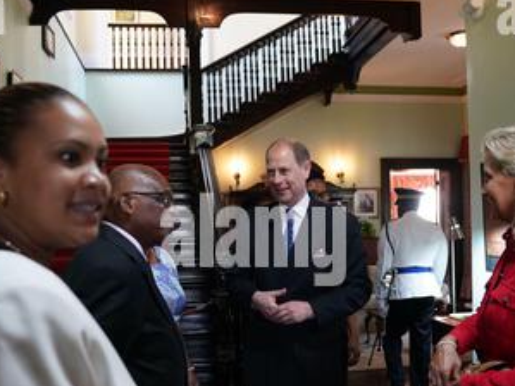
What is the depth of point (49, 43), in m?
6.229
